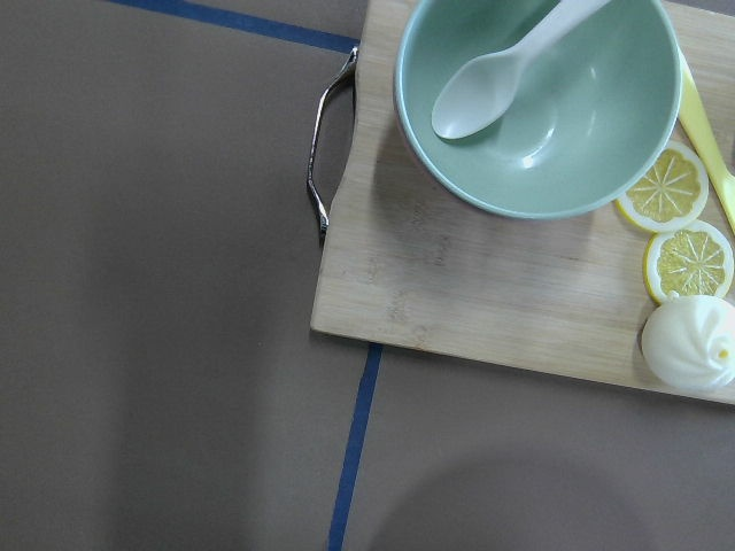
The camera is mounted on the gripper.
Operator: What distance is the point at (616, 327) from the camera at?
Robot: 33.0 centimeters
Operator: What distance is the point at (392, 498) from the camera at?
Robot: 33.7 centimeters
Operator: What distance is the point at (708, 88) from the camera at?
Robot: 32.7 centimeters
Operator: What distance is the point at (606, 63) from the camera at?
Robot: 28.2 centimeters
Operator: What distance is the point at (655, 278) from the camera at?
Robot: 32.8 centimeters
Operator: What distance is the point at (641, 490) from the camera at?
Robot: 34.4 centimeters
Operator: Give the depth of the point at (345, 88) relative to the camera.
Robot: 32.7 centimeters
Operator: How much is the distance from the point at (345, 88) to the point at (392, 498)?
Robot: 25.9 centimeters
